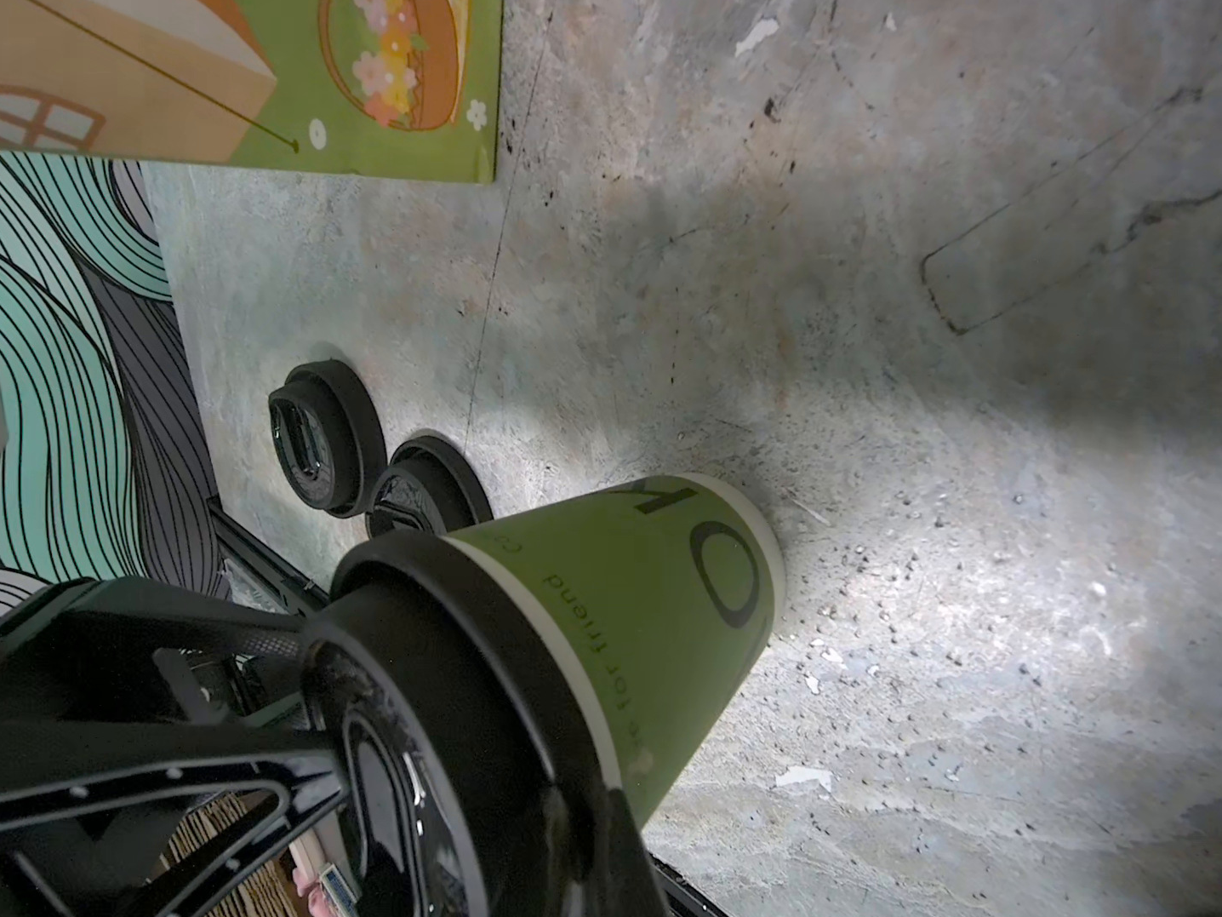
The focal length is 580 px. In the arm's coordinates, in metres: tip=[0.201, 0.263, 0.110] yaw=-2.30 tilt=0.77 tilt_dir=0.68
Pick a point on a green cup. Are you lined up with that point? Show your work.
Green cup: at (641, 573)
Where the gripper would land, going straight down: (631, 762)
Offset right in the picture ≈ -0.017 m
Offset up in the picture ≈ 0.020 m
Picture right, in the arm's axes = (cos(yaw), sin(yaw)) = (cos(-2.30), sin(-2.30)) = (-0.666, -0.746)
Picture up, in the arm's axes = (-sin(yaw), cos(yaw)) = (0.746, -0.666)
Move = offset right · picture right + offset up · picture up = -0.017 · (-0.666, -0.746) + 0.020 · (0.746, -0.666) = (0.026, -0.001) m
Target = tip + move = (0.201, 0.263) + (0.026, -0.001) = (0.227, 0.262) m
Length of the move = √(0.026² + (-0.001)²) = 0.026 m
Lined up (within 0.02 m)? 0.026 ≥ 0.02, so no
